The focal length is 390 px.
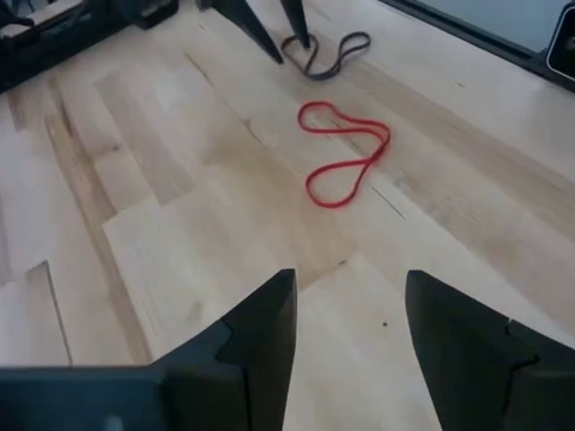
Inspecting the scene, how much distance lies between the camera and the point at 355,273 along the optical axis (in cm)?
22.0

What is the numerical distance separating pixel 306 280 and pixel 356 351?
0.050 m

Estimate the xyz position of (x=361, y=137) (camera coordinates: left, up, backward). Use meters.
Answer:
(-0.053, 0.057, -0.277)

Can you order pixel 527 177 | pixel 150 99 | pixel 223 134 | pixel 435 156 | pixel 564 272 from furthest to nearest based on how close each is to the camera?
pixel 150 99
pixel 223 134
pixel 435 156
pixel 527 177
pixel 564 272

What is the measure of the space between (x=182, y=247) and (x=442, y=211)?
0.168m

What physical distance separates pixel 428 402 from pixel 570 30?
23.8 centimetres

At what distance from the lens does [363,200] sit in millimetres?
246

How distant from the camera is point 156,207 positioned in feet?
0.957

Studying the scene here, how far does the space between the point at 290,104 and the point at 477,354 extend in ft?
0.918

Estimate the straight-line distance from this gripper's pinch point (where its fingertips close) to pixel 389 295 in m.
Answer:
0.108

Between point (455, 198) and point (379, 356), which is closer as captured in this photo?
point (379, 356)

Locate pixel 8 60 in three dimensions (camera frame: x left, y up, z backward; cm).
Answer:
(30.5, 17.0, -44.8)

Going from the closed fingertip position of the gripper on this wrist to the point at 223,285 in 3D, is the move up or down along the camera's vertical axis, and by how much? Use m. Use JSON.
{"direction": "down", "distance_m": 0.022}

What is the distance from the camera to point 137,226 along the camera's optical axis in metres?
0.286

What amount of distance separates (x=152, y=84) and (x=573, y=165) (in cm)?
36.0

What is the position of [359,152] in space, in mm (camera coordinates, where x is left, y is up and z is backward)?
(-51, 44, -269)

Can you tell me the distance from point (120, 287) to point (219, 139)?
0.134m

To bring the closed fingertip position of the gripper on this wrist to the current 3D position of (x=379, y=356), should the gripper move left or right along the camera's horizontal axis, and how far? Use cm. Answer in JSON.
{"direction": "right", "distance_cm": 2.7}

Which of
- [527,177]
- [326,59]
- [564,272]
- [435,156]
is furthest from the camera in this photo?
[326,59]

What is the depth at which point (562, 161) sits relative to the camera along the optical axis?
223mm

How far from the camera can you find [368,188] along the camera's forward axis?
0.820 ft

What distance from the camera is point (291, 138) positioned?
0.296m

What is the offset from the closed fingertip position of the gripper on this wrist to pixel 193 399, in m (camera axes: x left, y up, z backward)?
(0.028, 0.001, 0.068)

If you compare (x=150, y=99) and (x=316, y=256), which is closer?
(x=316, y=256)

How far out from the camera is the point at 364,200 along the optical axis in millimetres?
246

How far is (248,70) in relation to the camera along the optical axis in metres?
0.362

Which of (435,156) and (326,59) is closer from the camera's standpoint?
(435,156)
